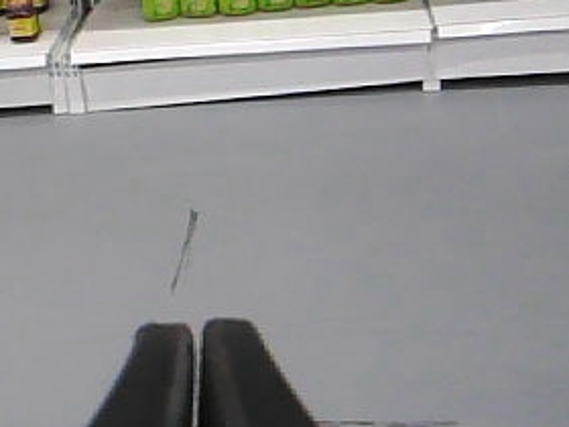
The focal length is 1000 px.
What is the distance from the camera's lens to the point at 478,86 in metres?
2.474

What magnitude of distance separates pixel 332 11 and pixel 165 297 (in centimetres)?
108.6

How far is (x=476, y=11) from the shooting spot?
8.202 feet

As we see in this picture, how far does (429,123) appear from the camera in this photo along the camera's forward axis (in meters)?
2.320

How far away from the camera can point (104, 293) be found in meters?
1.807

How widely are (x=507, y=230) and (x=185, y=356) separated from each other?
185.4 cm

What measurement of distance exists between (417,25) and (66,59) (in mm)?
870

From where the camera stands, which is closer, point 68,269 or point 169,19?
point 68,269

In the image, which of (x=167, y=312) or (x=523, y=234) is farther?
(x=523, y=234)

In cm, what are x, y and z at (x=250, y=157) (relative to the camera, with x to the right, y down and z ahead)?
(-7.6, -12.4, 223.5)

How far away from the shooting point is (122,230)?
2.001 metres

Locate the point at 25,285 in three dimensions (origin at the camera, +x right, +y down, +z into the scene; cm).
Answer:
(-48.2, 13.5, 184.7)

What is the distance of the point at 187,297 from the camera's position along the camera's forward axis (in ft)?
5.840

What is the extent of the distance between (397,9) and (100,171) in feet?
2.886

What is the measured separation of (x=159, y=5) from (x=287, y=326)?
3.908 feet

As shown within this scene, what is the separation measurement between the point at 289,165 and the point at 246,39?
17.08 inches

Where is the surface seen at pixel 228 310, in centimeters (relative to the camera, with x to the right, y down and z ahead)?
(-9.8, 16.6, 174.4)

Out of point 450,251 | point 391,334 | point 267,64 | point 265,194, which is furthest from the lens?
point 267,64

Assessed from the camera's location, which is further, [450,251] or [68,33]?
[68,33]

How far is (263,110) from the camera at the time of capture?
2451mm

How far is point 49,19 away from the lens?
2686mm

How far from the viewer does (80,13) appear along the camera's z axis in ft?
8.938

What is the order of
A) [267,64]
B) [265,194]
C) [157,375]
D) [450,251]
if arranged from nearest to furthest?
[157,375] < [450,251] < [265,194] < [267,64]
